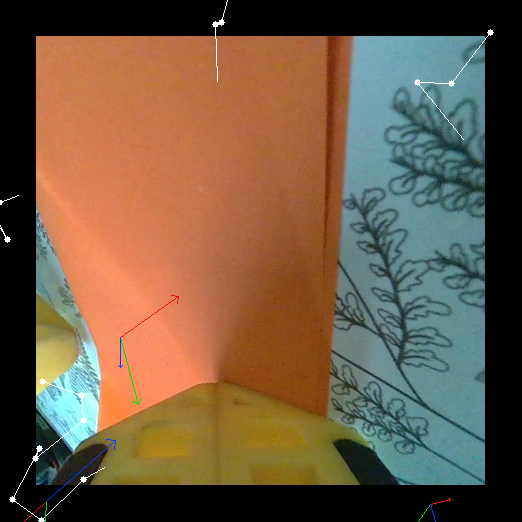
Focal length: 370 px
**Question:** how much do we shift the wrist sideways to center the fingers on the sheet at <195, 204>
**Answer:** Left 5 millimetres.

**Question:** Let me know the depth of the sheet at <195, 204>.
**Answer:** 68 millimetres.

